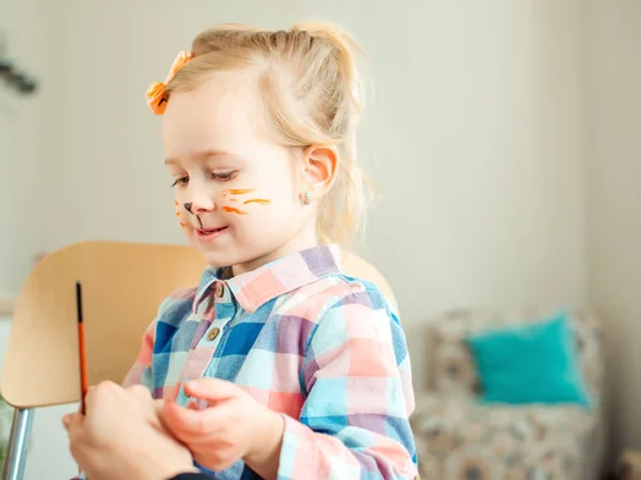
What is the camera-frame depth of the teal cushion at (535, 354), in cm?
227.7
